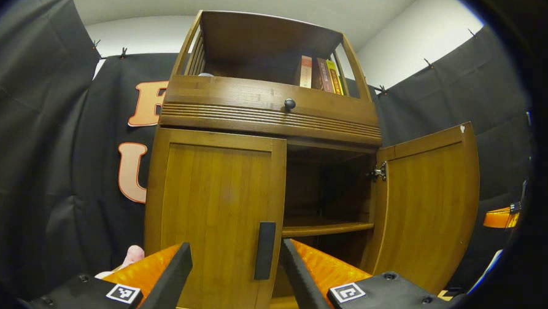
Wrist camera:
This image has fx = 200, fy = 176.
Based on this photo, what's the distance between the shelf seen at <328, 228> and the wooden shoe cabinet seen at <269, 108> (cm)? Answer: approximately 35.2cm
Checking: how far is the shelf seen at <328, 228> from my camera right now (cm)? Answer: approximately 44.1cm
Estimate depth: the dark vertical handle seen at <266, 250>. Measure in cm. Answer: approximately 33.4cm
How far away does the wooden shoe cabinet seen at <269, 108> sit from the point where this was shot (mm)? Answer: approximately 434mm
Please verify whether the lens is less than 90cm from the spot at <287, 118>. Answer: yes
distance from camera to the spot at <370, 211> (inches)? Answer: approximately 19.4in
